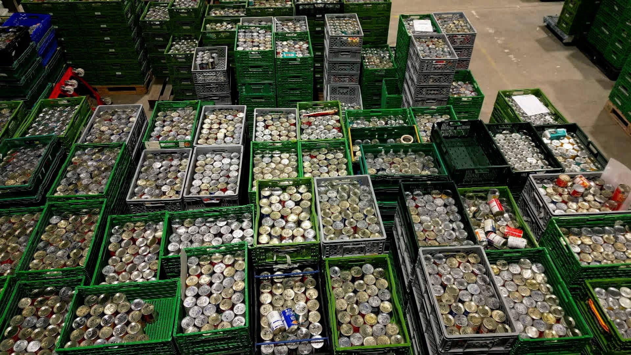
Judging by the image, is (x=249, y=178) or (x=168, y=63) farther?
(x=168, y=63)

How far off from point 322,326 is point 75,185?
3210mm

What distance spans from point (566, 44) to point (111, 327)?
1130 centimetres

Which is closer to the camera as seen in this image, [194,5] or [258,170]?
[258,170]

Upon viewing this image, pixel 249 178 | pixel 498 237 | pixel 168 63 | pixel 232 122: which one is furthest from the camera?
pixel 168 63

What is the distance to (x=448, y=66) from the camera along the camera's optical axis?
19.6 ft

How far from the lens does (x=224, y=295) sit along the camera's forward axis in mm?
3422

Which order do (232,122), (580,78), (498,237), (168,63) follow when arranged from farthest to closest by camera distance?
(580,78) → (168,63) → (232,122) → (498,237)

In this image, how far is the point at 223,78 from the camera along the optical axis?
6.38 meters

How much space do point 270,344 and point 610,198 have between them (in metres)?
3.82

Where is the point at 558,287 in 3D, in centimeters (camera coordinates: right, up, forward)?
(209, -95, 334)

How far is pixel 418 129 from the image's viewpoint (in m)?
5.25

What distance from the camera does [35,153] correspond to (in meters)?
4.79

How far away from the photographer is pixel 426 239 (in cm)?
372

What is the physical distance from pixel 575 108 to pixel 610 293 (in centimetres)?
583

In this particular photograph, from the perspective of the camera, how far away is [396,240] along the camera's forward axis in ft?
13.6

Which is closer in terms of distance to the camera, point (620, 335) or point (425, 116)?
point (620, 335)

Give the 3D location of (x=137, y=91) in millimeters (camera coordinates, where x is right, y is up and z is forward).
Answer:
(-3753, 1802, 8211)

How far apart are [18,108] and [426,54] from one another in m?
6.12

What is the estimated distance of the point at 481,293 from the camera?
10.7 ft

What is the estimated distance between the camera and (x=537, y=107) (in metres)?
6.08

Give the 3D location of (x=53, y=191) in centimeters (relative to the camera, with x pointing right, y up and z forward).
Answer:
(-291, -15, 432)

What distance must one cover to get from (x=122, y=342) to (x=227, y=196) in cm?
168
